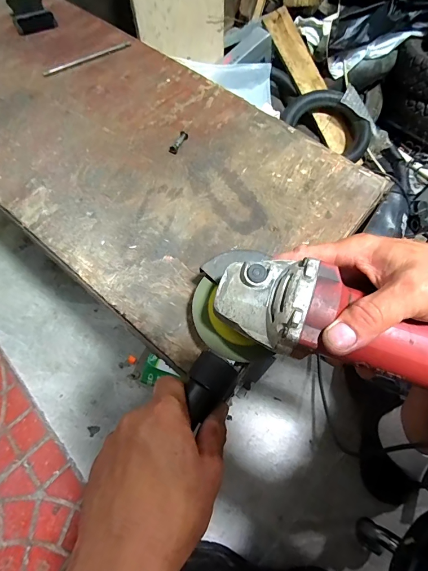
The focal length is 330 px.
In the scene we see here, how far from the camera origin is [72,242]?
1.215 feet

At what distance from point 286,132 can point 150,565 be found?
18.49 inches

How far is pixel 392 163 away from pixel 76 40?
0.826 meters

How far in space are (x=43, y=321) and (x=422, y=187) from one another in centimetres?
103.8

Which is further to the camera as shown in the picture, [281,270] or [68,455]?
[68,455]

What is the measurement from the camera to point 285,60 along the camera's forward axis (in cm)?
88.1

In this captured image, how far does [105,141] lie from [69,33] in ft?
0.910

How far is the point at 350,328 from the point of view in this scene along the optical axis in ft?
0.690

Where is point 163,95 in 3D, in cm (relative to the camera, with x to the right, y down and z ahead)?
(-7.3, -27.9, 48.3)

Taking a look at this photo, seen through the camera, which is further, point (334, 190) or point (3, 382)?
point (3, 382)

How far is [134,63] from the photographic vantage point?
0.515m

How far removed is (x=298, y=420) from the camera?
2.093 ft

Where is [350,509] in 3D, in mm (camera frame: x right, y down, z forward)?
(237, 388, 572)

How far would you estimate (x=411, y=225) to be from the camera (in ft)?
2.691

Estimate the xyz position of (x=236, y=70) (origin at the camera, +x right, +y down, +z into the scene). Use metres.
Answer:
(0.058, -0.549, 0.837)

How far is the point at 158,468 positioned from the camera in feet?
0.695

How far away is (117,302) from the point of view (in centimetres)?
34.1

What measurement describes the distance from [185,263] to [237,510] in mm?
470

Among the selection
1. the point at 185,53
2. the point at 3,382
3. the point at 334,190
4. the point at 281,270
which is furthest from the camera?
the point at 185,53

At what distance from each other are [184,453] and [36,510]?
0.531 meters

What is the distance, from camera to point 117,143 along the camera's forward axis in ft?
1.429

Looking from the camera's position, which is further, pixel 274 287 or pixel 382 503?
pixel 382 503

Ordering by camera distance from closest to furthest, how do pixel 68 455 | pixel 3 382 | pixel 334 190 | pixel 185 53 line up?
pixel 334 190
pixel 68 455
pixel 3 382
pixel 185 53
